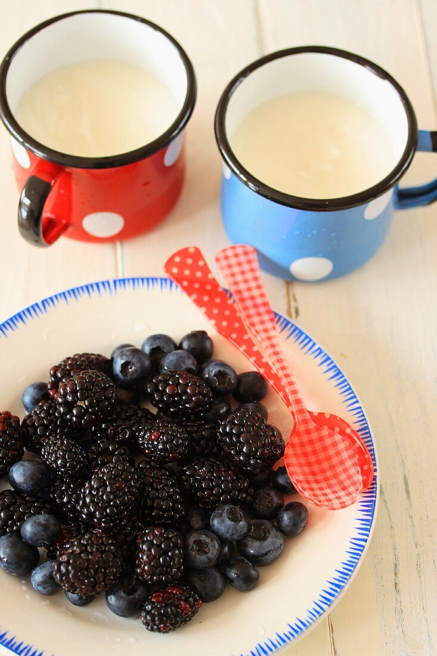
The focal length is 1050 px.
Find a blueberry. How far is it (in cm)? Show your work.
Pixel: (261, 542)
Opposite edges: (252, 562), (270, 522)
Apparent span = sqrt((270 - 252)^2 + (562 - 522)^2) = 44 px
Actual span ≈ 1.6 cm
Depth = focal length * actual span / apparent span = 1050 * 1.6 / 44 = 38.2 cm
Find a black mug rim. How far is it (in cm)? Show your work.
Pixel: (302, 201)
Opposite edges: (214, 124), (415, 151)
Apparent span = sqrt((415 - 214)^2 + (151 - 124)^2) = 203 px
Actual span ≈ 8.1 cm
Depth = focal length * actual span / apparent span = 1050 * 8.1 / 203 = 41.9 cm
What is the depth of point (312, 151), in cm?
44.7
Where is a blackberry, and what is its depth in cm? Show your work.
Pixel: (216, 483)
Opposite edges: (182, 472), (251, 496)
Apparent span = sqrt((251 - 182)^2 + (496 - 472)^2) = 73 px
Actual span ≈ 2.7 cm
Depth = focal length * actual span / apparent span = 1050 * 2.7 / 73 = 38.8 cm
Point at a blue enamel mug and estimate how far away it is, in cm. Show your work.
Pixel: (317, 219)
Opposite edges: (305, 280), (331, 48)
Apparent span = sqrt((331 - 305)^2 + (280 - 48)^2) = 233 px
Actual span ≈ 9.8 cm
Depth = focal length * actual span / apparent span = 1050 * 9.8 / 233 = 44.2 cm
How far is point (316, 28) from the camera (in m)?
0.53
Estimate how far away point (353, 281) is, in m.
0.47
